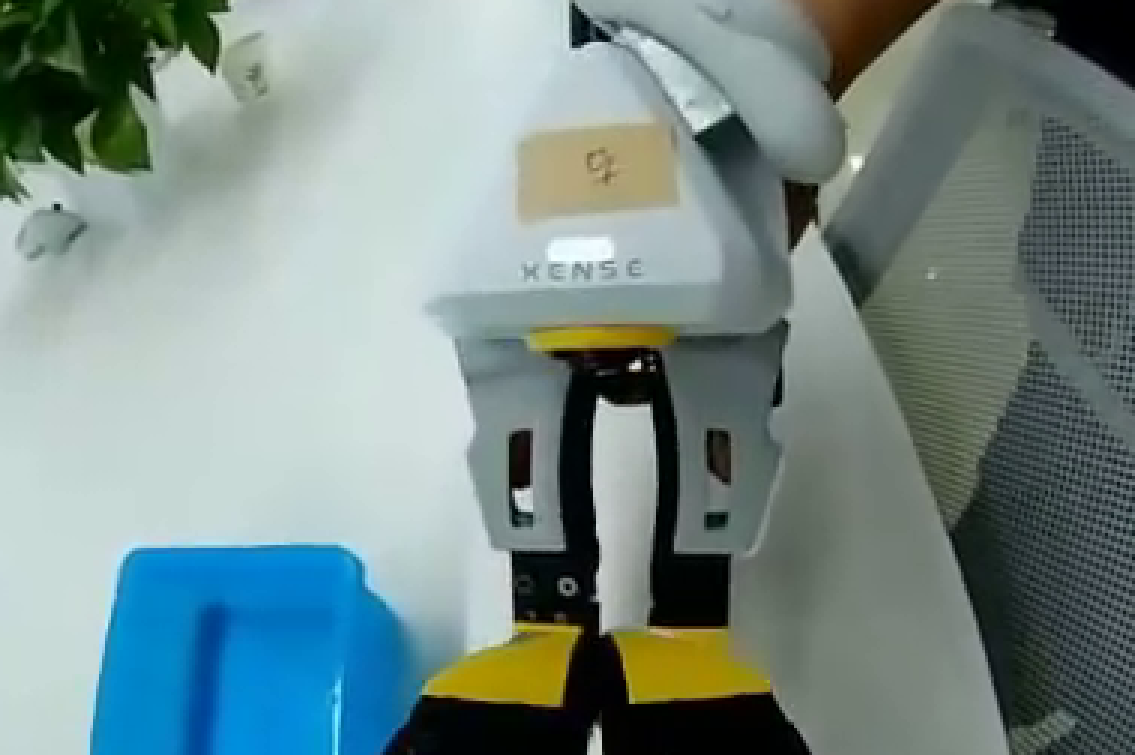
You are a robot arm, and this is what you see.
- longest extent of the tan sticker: 3 cm
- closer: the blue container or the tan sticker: The tan sticker
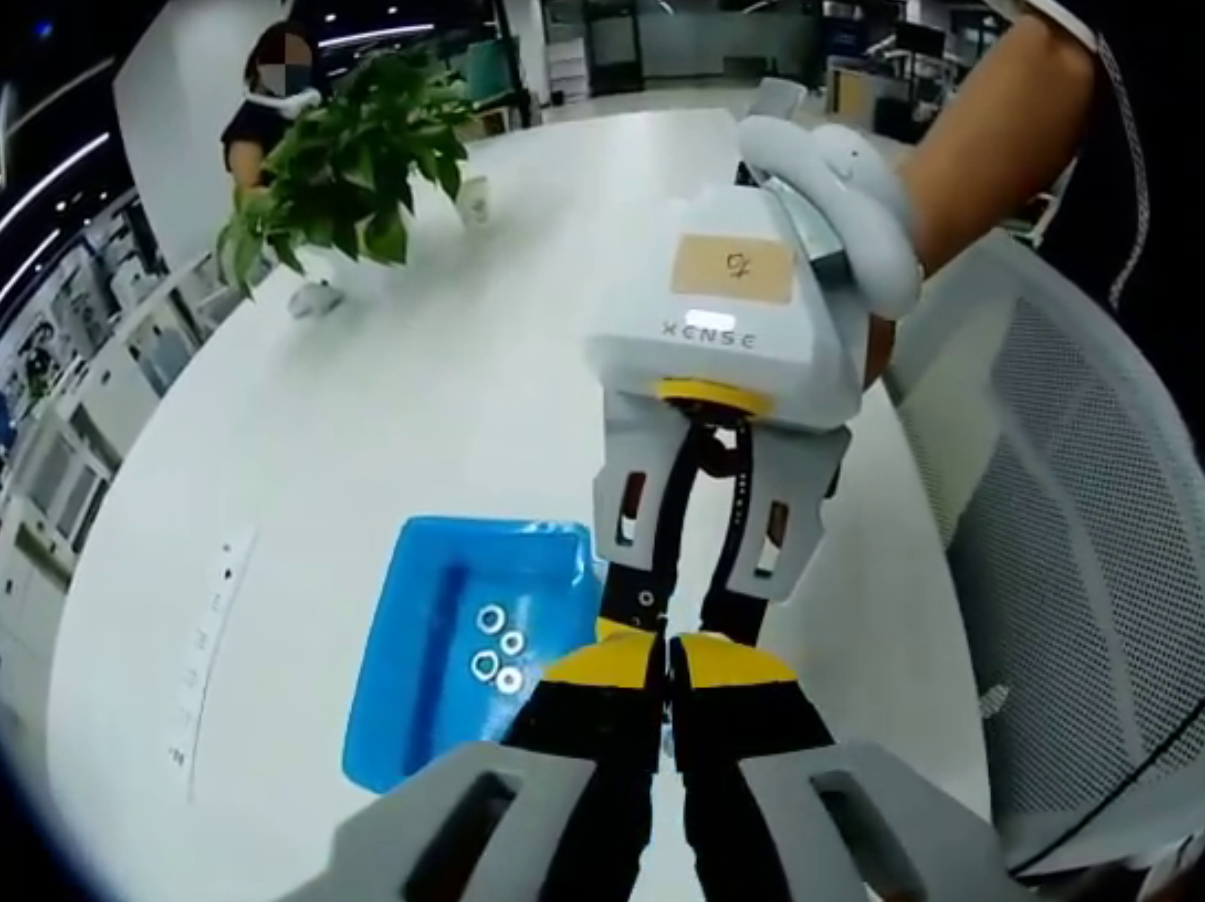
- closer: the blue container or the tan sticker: The tan sticker
